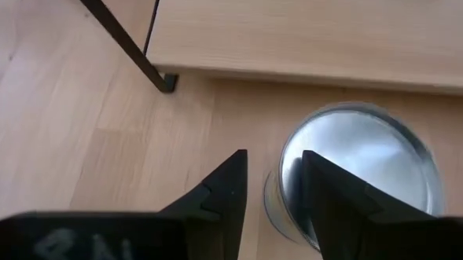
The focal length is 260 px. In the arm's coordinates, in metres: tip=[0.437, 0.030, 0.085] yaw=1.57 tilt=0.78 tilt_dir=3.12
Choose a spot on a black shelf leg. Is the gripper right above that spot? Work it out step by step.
Black shelf leg: pixel (165, 83)
Going straight down, the gripper lands at: (274, 168)
Gap right in the image ~ -0.079 m
Gap up in the image ~ 0.087 m
Image right, in the arm's axes = (cos(yaw), sin(yaw)) = (cos(1.57), sin(1.57)) = (0.001, 1.000)
Image up, in the arm's axes = (-sin(yaw), cos(yaw)) = (-1.000, 0.001)
Move = gap right * image right + gap up * image up = -0.079 * (0.001, 1.000) + 0.087 * (-1.000, 0.001) = (-0.087, -0.079) m
Goal = tip + move = (0.437, 0.030) + (-0.087, -0.079) = (0.350, -0.049) m
Length of the move = sqrt((-0.087)**2 + (-0.079)**2) = 0.118 m
Lined up (within 0.02 m)? 0.118 >= 0.02, so no
